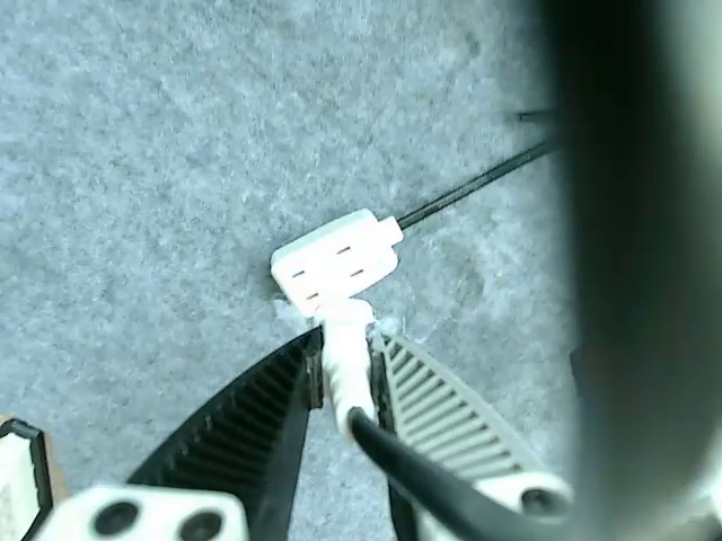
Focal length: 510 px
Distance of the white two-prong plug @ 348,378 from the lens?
Approximately 11.4 centimeters.
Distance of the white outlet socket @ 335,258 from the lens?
Approximately 21.2 centimeters.
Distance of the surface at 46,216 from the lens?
Approximately 21.1 centimeters.
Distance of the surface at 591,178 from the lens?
Approximately 23.3 centimeters.
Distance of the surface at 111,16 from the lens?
Approximately 18.7 centimeters.
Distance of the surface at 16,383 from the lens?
Approximately 23.8 centimeters.
